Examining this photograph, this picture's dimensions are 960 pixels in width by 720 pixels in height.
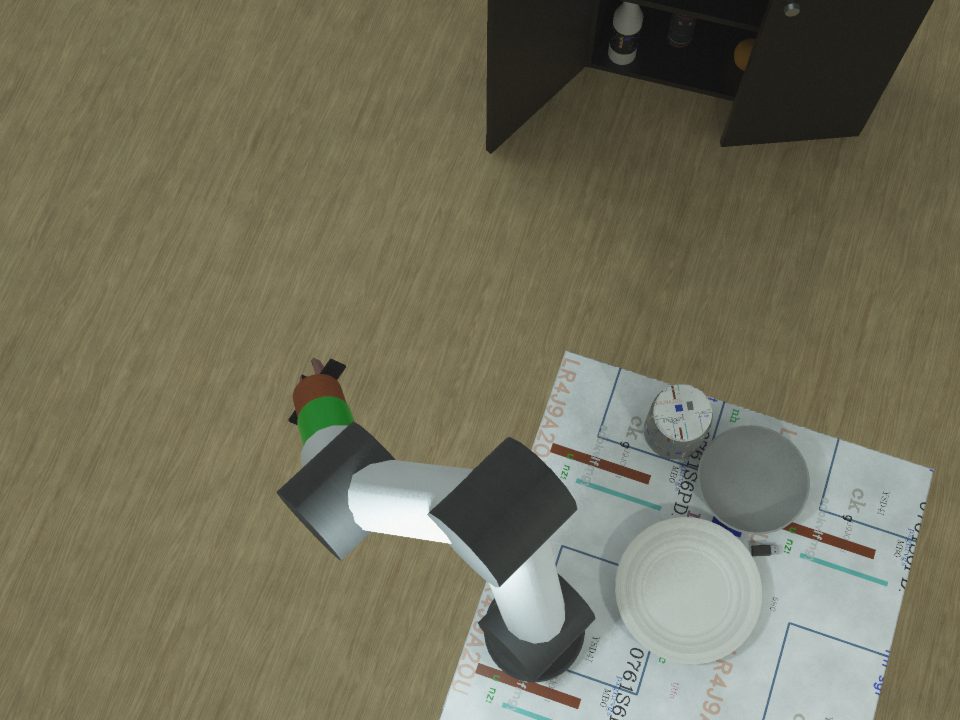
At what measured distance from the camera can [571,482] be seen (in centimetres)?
192.2

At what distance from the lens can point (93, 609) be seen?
252.5 cm

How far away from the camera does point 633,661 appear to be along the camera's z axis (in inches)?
72.46

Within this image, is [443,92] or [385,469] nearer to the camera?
[385,469]

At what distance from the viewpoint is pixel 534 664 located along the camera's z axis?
67.02 inches

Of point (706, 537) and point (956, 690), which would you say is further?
point (956, 690)

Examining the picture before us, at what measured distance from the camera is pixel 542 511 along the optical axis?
1.332 m

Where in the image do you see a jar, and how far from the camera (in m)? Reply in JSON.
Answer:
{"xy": [678, 421], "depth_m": 1.844}

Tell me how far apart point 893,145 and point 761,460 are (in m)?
1.185

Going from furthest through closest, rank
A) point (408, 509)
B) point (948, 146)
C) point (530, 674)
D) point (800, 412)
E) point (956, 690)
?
point (948, 146), point (800, 412), point (956, 690), point (530, 674), point (408, 509)

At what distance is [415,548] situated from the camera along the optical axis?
256.2 cm

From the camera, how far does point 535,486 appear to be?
1329 millimetres

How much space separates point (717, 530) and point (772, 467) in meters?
0.130

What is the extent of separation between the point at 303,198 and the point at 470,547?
1.617 meters

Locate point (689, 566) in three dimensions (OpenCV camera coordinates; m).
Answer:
(0.292, 0.288, 1.879)

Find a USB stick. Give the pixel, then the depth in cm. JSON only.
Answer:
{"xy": [764, 550], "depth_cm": 188.0}

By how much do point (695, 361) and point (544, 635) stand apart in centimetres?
112.1

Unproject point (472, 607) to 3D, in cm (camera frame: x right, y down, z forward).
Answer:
(-1.4, 46.4, 252.6)

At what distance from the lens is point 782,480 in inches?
75.41
